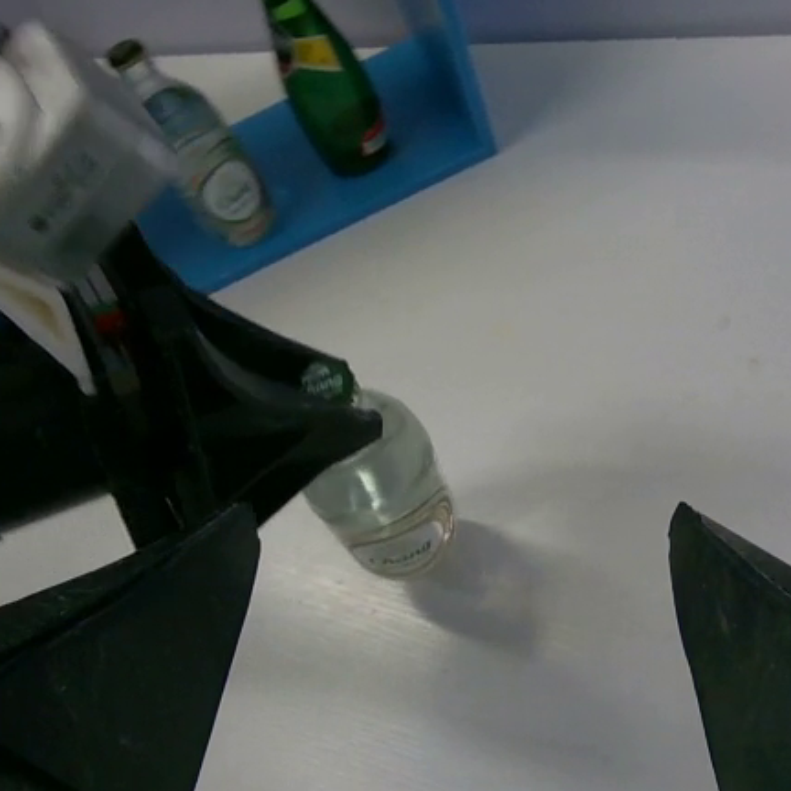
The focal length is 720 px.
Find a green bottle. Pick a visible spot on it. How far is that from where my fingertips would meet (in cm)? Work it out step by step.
Where the fingertips would meet: at (459, 525), depth ≈ 14.9 cm
Green bottle: at (334, 101), depth ≈ 55.4 cm
Forward = object depth − fingertip depth = 55.4 − 14.9 = 40.5 cm
Right of the fingertips ≈ -11.2 cm
Down from the fingertips ≈ -27.8 cm
Straight-line distance = √(forward² + right² + down²) = √(40.5² + (-11.2)² + (-27.8)²) = 50.4 cm
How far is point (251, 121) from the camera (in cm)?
70.3
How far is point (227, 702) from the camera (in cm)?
43.4
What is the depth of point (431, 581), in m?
0.438
